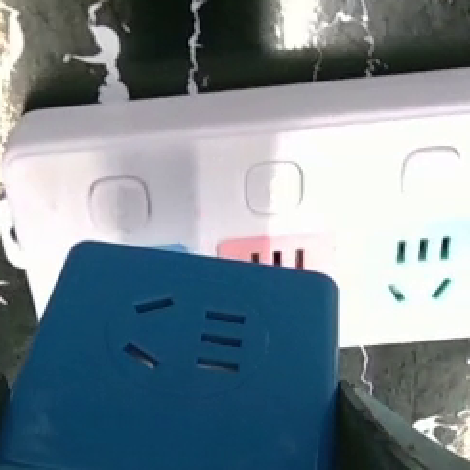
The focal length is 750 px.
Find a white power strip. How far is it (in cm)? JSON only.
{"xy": [380, 183], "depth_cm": 20.0}
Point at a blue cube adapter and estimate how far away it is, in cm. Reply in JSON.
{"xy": [160, 467], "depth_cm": 11.9}
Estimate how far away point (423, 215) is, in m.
0.21
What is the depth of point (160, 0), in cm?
20.1
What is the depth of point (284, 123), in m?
0.19
